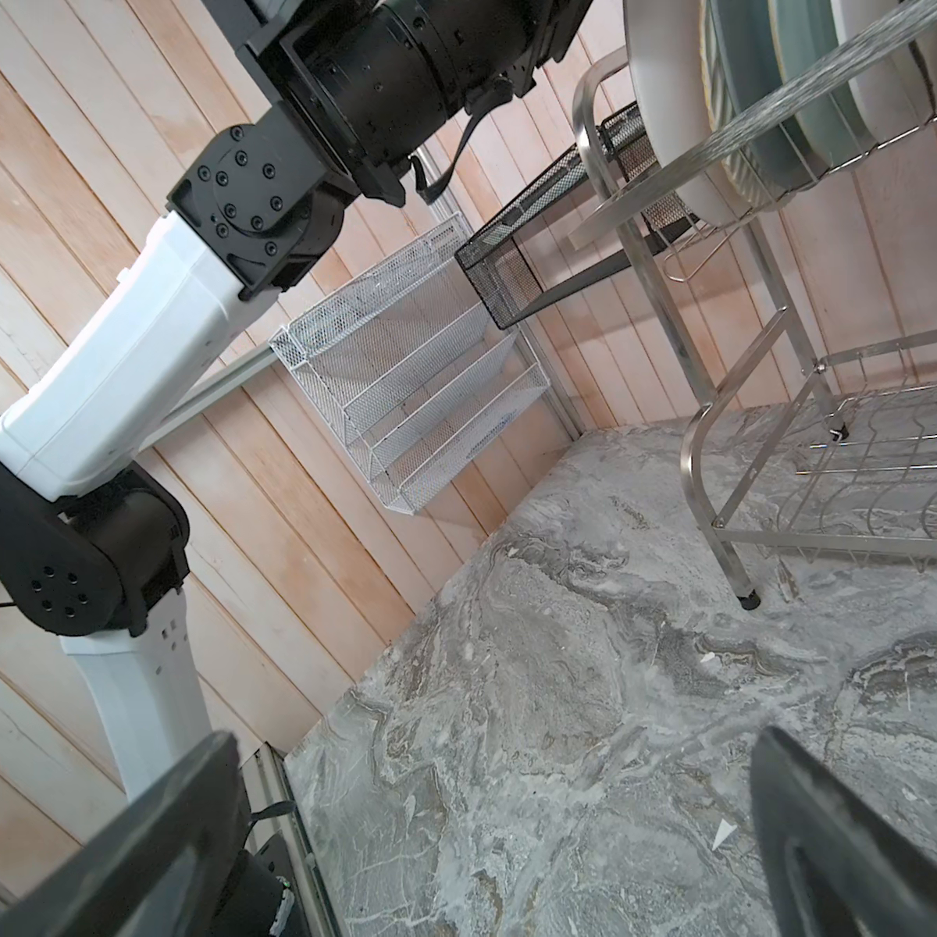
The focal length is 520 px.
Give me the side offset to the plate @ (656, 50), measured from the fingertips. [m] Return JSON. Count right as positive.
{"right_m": 0.081}
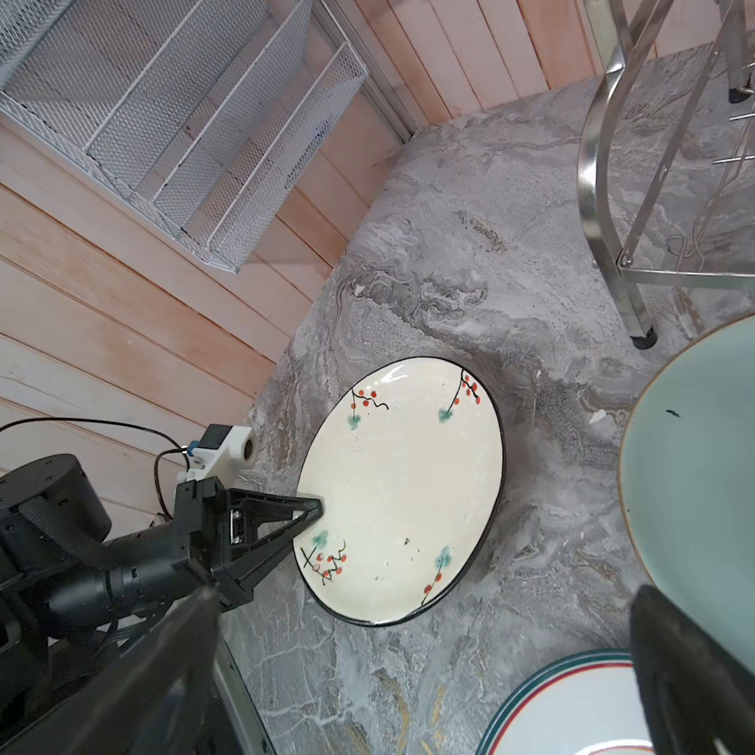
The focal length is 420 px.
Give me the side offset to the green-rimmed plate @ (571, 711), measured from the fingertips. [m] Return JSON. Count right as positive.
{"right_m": 0.079}
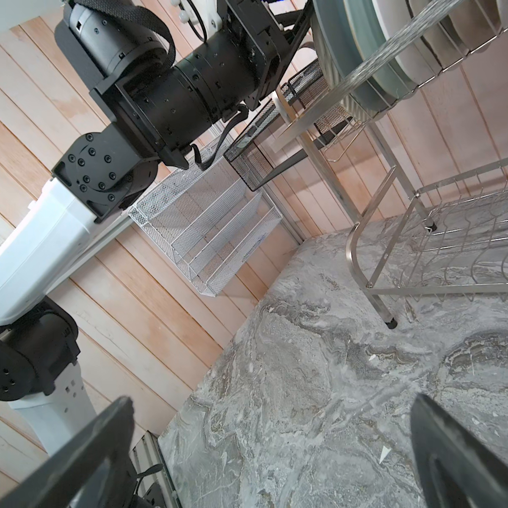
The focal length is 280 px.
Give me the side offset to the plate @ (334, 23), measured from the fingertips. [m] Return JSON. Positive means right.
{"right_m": 0.051}
